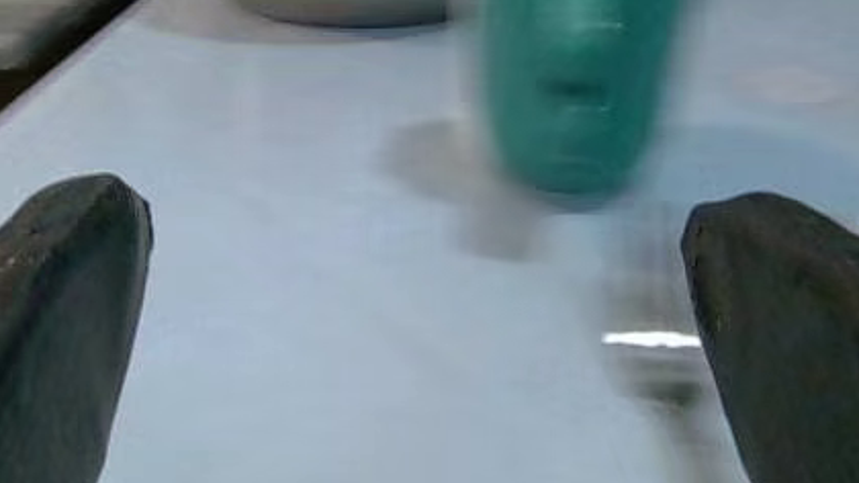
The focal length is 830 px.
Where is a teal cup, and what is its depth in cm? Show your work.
Position in the image: (579, 44)
Endpoints: (480, 4), (669, 70)
Size in pixels = √((669 − 480)² + (70 − 4)²) = 200 px
Actual size ≈ 6.1 cm
Distance from the camera = focal length × actual size ÷ size in pixels = 830 × 6.1 ÷ 200 = 25.3 cm
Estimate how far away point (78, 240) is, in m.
0.080
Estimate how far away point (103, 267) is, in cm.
8.4
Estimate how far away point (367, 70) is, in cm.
41.0
